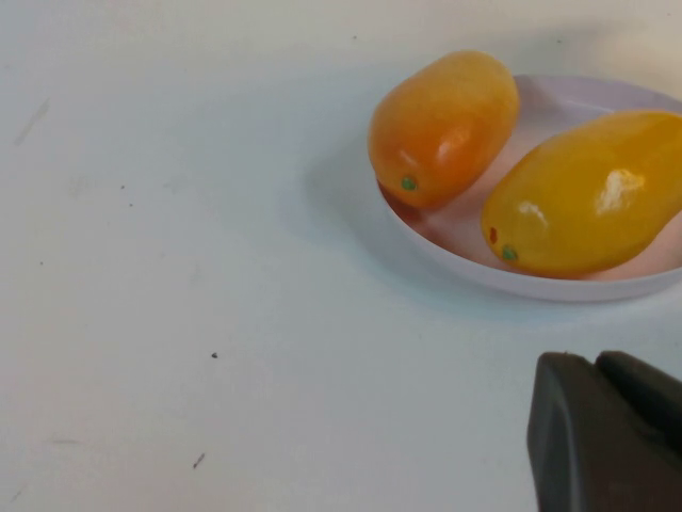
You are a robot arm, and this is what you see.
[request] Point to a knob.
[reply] Not in the image.
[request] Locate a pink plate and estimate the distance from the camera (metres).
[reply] (533, 286), 0.271 m
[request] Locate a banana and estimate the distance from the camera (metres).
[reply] Not found.
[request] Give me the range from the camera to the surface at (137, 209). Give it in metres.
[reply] 0.374
